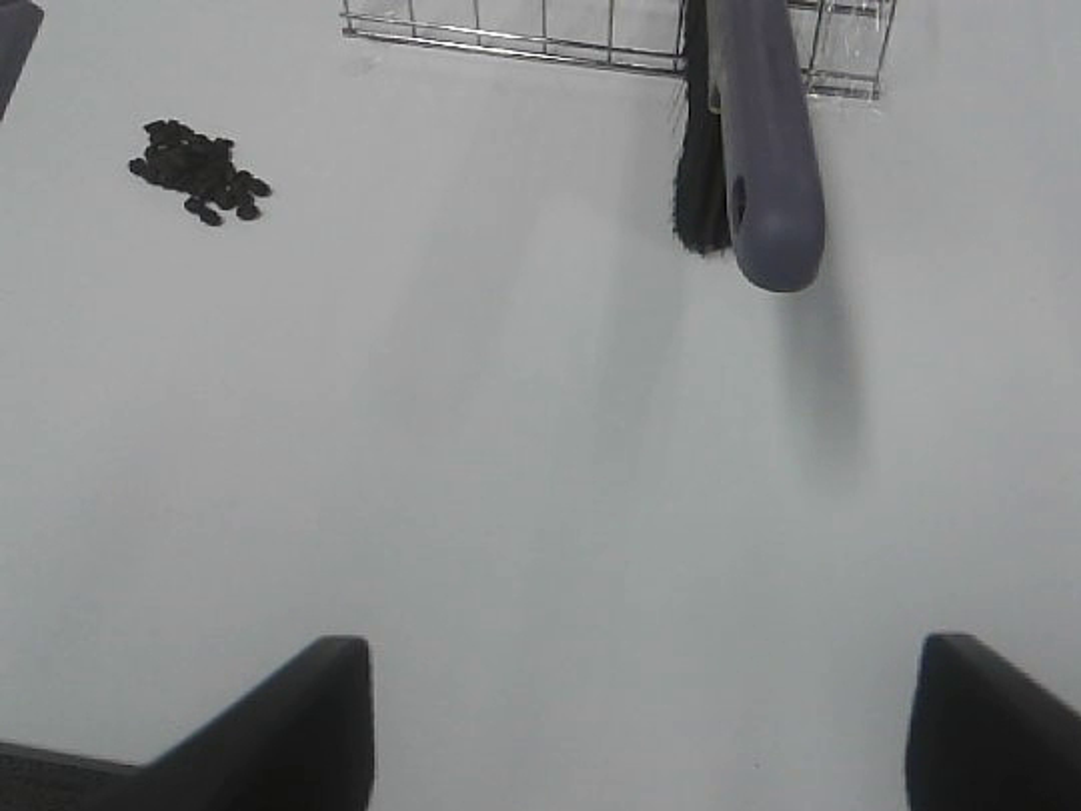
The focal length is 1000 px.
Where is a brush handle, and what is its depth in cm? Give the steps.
Pixel: (771, 165)
Opposite edges: (725, 149), (811, 137)
Size in the image = sqrt((811 - 725)^2 + (149 - 137)^2) = 87 px
Physical size ≈ 2.8 cm
Depth = focal length * physical size / size in the image = 1000 * 2.8 / 87 = 32.2 cm
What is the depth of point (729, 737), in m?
0.352
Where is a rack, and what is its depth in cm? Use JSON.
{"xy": [603, 35], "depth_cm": 57.3}
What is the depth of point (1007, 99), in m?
0.553
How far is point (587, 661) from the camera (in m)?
0.365
